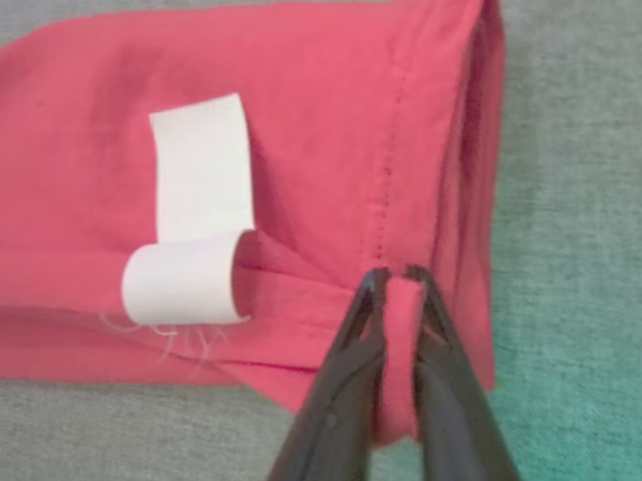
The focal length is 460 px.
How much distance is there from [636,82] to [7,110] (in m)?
0.19

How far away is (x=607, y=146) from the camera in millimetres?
103

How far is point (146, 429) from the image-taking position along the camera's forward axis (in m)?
0.15

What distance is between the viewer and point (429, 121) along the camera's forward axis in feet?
0.32

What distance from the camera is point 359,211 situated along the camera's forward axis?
0.11 meters

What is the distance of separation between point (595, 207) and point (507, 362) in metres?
0.04

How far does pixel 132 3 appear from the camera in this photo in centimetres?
17.5

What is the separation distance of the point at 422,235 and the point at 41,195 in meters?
0.12

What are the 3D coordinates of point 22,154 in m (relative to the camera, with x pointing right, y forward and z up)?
(-0.091, 0.155, 0.027)

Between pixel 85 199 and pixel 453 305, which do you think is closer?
pixel 453 305

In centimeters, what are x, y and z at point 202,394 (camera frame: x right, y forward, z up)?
(-3.4, 14.1, -4.5)

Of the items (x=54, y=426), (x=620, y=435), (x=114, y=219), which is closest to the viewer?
(x=620, y=435)

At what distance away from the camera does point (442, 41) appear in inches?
3.93

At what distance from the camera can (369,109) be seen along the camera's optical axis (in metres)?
0.11

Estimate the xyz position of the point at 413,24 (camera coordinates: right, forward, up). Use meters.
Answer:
(0.022, 0.106, 0.051)

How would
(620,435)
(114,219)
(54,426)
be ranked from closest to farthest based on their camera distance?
(620,435), (114,219), (54,426)

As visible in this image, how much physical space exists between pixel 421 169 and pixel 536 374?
0.06 metres

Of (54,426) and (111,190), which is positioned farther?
(54,426)

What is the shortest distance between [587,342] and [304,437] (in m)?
0.07

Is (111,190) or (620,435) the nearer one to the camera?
(620,435)

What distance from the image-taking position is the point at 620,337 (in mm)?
97

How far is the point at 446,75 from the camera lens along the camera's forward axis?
97 millimetres

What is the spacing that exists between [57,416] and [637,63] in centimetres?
20.3
